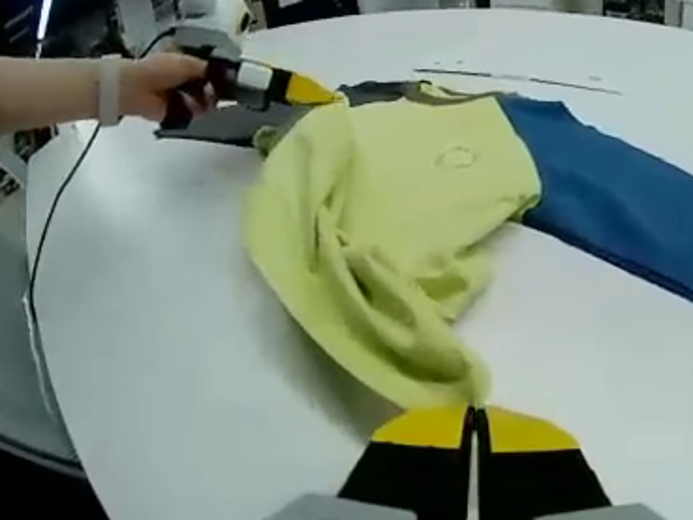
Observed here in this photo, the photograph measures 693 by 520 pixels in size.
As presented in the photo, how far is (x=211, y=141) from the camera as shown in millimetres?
488

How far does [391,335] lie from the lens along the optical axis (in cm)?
16.1

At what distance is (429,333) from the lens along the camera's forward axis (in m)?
0.15

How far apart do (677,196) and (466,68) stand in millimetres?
366

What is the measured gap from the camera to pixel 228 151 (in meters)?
0.44

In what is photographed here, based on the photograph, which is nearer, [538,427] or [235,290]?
[538,427]

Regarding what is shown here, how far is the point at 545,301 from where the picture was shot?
0.17 meters

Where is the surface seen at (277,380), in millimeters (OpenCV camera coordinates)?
(-37, 59, 190)

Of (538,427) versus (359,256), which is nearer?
(538,427)

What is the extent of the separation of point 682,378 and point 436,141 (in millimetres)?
258

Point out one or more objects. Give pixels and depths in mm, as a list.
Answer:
- round white table (635,359): 135 mm

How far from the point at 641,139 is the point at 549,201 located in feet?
0.46

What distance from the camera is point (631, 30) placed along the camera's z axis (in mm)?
559

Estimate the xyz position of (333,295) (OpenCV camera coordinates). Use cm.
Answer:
(-0.7, 1.7, 19.1)

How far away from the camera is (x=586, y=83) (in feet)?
1.20

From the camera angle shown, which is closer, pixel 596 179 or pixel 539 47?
pixel 596 179

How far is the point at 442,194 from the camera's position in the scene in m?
0.25

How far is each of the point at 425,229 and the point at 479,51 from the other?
1.556 feet
